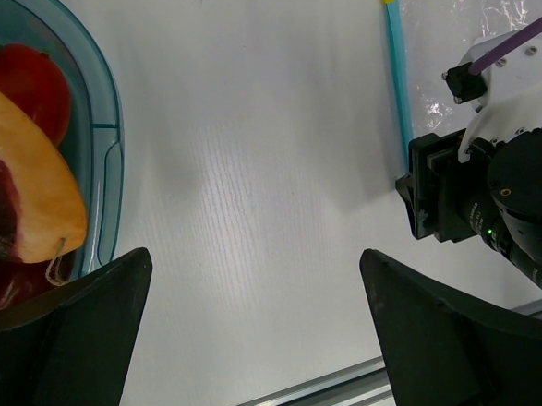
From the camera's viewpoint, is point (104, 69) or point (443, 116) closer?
point (104, 69)

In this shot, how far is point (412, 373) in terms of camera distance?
0.102 m

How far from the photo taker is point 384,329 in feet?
0.408

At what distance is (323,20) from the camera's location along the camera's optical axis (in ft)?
1.089

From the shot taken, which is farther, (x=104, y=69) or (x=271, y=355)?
(x=271, y=355)

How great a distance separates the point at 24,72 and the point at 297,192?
234 millimetres

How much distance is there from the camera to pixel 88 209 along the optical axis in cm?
22.2

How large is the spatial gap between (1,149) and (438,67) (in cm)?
39.1

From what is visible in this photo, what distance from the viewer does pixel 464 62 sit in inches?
9.37

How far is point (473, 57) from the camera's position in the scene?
230 mm

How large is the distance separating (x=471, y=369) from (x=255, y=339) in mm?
314

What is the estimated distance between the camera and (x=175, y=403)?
1.138 feet

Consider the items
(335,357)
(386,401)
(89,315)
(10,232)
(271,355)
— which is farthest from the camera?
(386,401)

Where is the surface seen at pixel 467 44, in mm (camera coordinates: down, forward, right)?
(-169, 388, 209)

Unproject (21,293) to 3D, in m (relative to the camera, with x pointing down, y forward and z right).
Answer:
(0.056, 0.216, -0.155)

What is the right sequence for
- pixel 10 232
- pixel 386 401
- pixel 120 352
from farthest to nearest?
pixel 386 401
pixel 10 232
pixel 120 352

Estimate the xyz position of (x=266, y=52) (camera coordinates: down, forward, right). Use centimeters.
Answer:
(-13.3, 32.0, -0.4)

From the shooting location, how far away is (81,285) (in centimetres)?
9.8

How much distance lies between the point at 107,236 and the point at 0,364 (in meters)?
0.178

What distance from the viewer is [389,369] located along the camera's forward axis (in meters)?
0.120

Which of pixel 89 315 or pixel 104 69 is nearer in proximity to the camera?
pixel 89 315

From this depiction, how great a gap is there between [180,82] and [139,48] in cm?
4.0

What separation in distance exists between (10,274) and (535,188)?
0.957 ft
